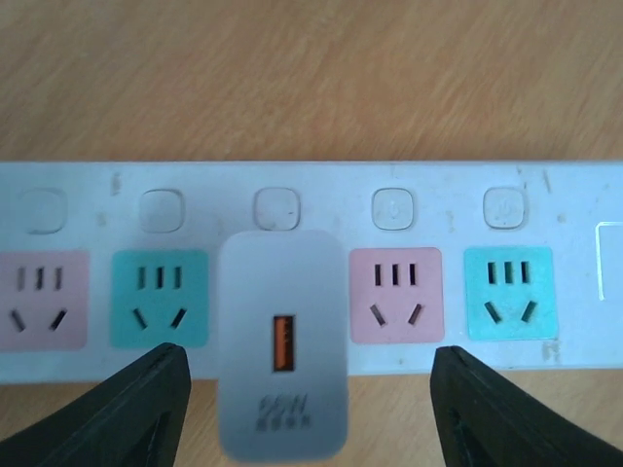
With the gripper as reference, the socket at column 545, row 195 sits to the right.
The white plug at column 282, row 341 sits 1.7 centimeters from the gripper's fingertips.
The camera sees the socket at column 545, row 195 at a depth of 14.0 centimeters.
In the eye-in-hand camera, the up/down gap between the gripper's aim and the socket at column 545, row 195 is 2.3 centimeters up.
